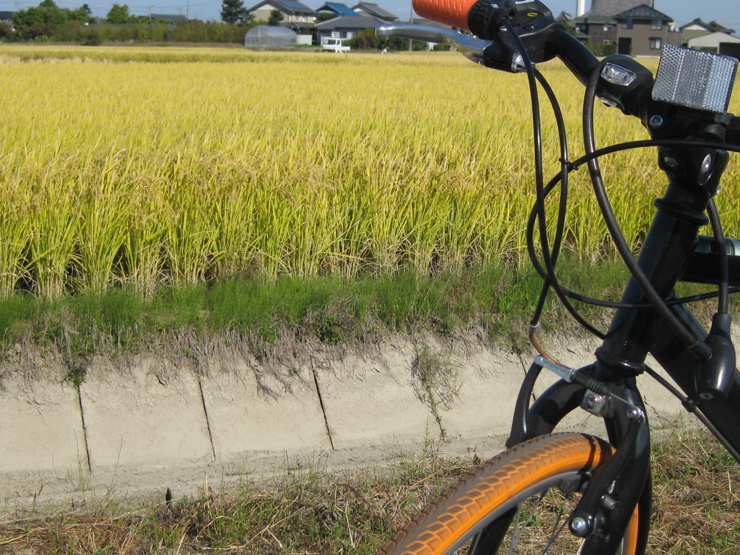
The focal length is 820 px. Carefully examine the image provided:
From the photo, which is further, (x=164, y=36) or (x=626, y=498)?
(x=164, y=36)

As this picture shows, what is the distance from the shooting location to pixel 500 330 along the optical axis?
155 inches

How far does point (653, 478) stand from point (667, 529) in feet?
1.42

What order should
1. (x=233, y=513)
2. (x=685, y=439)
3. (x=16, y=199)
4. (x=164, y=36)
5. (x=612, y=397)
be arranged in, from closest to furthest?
(x=612, y=397), (x=233, y=513), (x=685, y=439), (x=16, y=199), (x=164, y=36)

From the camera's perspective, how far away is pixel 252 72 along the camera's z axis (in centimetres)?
2162

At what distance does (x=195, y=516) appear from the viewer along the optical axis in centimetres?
272

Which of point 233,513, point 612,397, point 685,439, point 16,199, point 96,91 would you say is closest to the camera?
point 612,397

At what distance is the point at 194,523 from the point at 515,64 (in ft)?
6.50

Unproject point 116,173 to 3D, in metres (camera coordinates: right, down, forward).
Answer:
(-1.39, -0.58, 4.60)

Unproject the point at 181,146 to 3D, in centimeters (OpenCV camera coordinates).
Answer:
(-133, -93, 588)

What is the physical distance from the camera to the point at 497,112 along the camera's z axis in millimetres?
10829

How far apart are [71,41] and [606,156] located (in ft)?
193

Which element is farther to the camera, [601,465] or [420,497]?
[420,497]

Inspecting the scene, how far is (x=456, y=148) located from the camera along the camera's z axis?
6.16m

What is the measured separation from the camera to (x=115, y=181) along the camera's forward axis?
454 centimetres

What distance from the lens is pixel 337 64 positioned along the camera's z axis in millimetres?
30829

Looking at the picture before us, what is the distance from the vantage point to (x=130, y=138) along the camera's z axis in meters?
6.45

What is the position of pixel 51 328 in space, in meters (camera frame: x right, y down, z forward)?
(-1.31, 0.21, 3.44)

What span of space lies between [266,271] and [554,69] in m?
28.5

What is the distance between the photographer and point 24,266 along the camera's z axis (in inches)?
161

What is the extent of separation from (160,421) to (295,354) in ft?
2.08

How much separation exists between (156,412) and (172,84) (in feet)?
39.8

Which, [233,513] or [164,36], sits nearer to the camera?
[233,513]
